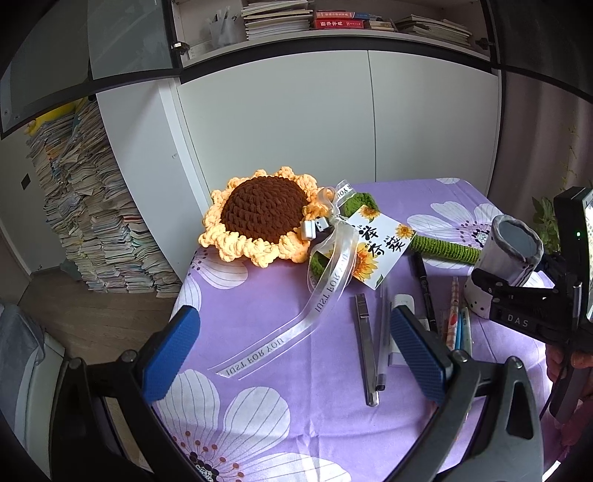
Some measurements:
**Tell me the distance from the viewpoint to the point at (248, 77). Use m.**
about 0.454 meters

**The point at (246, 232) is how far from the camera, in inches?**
about 11.6 inches

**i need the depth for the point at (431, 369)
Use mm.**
about 65 millimeters

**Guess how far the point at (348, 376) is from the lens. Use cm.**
about 17.9 centimeters

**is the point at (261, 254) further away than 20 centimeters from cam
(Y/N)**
Y

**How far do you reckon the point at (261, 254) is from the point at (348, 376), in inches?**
about 6.6 inches

